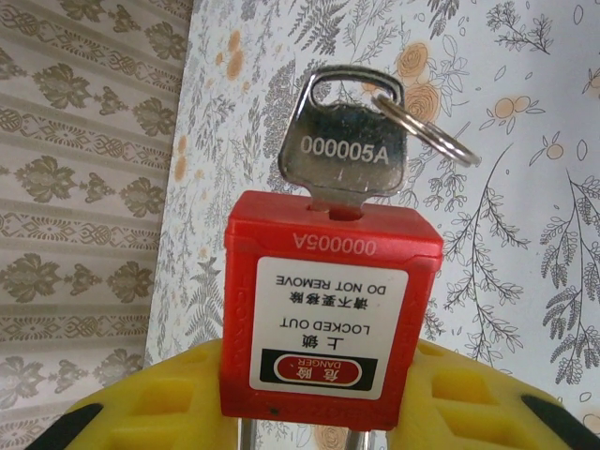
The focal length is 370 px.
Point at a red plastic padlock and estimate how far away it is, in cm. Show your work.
Pixel: (330, 314)
Endpoints: (225, 301), (421, 323)
Size in the image = √((421 − 225)² + (323 − 301)²) = 197 px
True size ≈ 3.6 cm
Depth = focal length × true size ÷ size in the image = 370 × 3.6 ÷ 197 = 6.8 cm
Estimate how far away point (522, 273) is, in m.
0.207
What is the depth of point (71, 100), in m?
0.545
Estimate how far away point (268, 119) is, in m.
0.414
